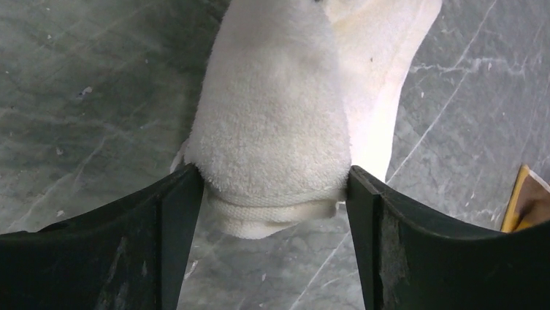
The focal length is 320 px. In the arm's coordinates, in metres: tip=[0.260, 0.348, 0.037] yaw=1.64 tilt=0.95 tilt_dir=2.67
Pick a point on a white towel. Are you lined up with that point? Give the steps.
White towel: at (302, 72)
Going straight down, the gripper lands at: (273, 172)
Error right in the image ≈ 0.004 m
Error up in the image ≈ 0.046 m
Image right, in the arm's axes = (cos(yaw), sin(yaw)) = (cos(1.64), sin(1.64)) = (-0.069, 0.998)
Image up, in the arm's axes = (-sin(yaw), cos(yaw)) = (-0.998, -0.069)
Move = error right · image right + error up · image up = 0.004 · (-0.069, 0.998) + 0.046 · (-0.998, -0.069) = (-0.046, 0.001) m
Goal = tip + move = (0.260, 0.348) + (-0.046, 0.001) = (0.214, 0.349) m
Length of the move = √((-0.046)² + 0.001²) = 0.046 m
Lined up (within 0.02 m)? 0.046 ≥ 0.02, so no
